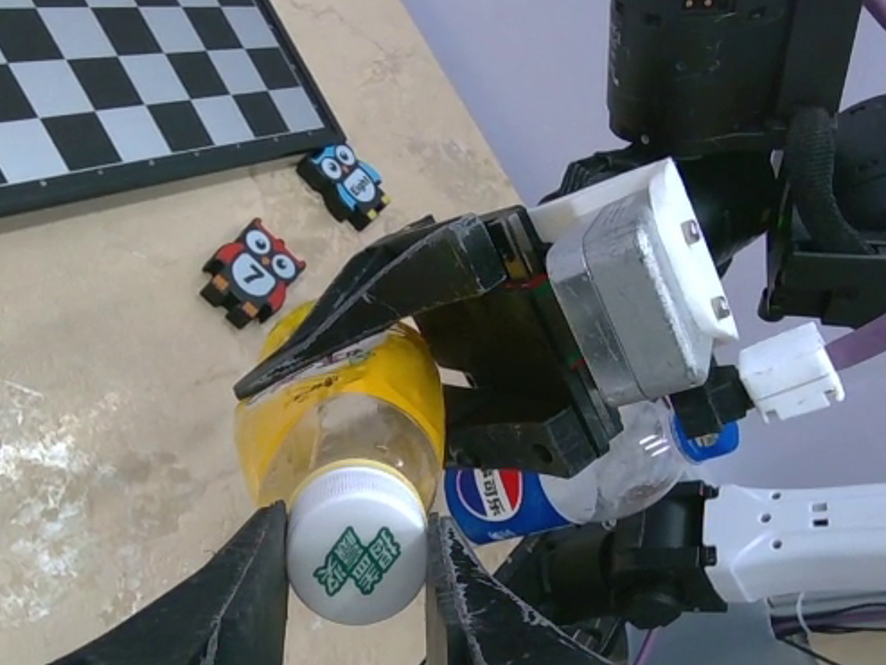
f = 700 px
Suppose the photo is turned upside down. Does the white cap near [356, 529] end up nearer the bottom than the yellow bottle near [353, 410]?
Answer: no
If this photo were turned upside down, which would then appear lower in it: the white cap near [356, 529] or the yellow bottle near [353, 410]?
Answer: the yellow bottle
